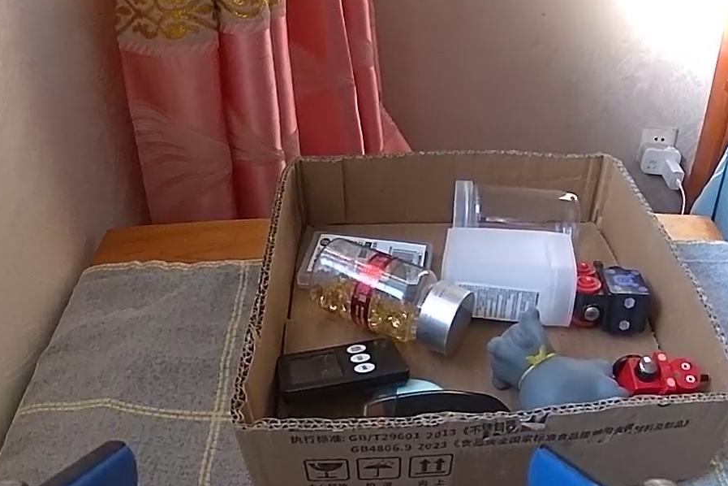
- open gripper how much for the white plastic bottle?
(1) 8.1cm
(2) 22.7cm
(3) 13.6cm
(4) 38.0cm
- (1) 8.1cm
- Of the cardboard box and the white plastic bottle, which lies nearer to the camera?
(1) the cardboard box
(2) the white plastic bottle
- (1) the cardboard box
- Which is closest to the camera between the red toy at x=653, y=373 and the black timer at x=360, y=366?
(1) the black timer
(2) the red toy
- (2) the red toy
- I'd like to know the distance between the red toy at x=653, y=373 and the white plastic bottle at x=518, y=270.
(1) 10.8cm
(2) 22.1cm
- (1) 10.8cm
